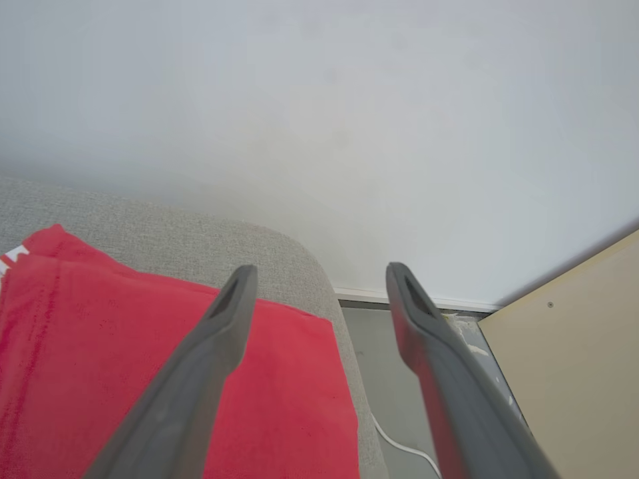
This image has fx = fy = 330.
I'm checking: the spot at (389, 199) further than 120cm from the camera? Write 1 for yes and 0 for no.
0

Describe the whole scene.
A piece of red fabric lies on a grey, textured surface with a rounded corner, set against a plain pale wall. Two dark gripper fingers reach in from the bottom of the view. To the right, a thin white cable runs over a grey floor, and a cream-coloured panel stands at the edge.

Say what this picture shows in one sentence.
A gripper's two dark fingers are held over a grey surface with a red cloth on it, beside a pale wall.

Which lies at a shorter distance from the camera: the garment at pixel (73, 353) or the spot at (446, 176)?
the garment at pixel (73, 353)

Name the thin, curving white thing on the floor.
A white cable

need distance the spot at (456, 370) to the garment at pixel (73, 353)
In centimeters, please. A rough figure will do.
approximately 20cm

